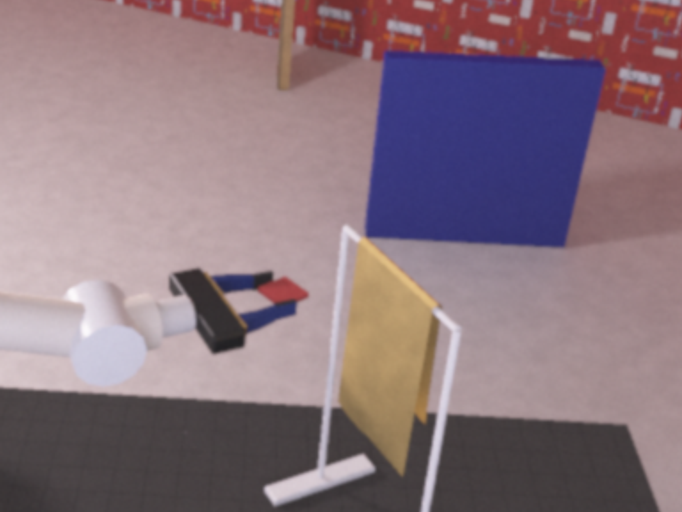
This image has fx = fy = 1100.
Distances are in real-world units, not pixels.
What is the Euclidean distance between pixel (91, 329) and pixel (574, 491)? approximately 0.73 m
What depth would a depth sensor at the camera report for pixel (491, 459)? approximately 1.64 m
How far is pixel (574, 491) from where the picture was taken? approximately 1.60 m
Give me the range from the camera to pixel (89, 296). approximately 1.36 m
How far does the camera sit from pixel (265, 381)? approximately 2.90 m
